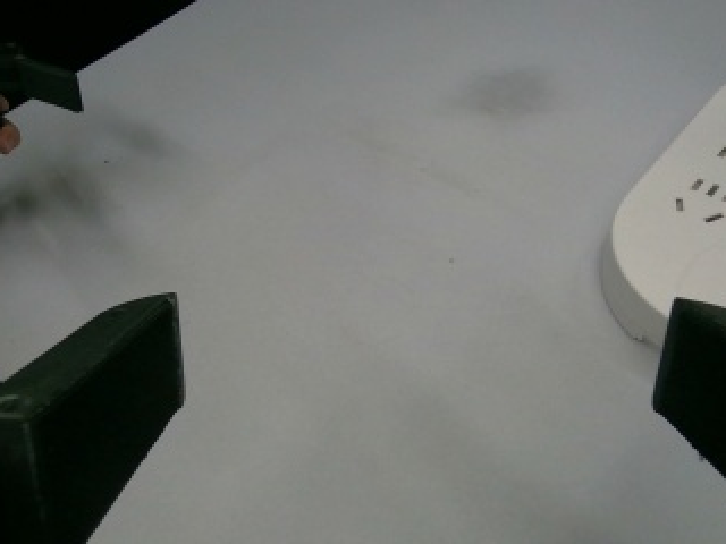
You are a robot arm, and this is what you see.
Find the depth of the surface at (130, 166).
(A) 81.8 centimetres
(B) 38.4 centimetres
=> (B) 38.4 centimetres
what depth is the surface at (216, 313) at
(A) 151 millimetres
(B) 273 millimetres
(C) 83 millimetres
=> (B) 273 millimetres
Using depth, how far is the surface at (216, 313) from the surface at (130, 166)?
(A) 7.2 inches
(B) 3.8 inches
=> (A) 7.2 inches
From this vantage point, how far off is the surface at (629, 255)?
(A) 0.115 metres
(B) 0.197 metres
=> (B) 0.197 metres
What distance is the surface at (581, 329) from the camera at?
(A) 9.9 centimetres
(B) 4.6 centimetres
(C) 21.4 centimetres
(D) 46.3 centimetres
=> (C) 21.4 centimetres
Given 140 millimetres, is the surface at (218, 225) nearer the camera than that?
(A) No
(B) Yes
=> (A) No
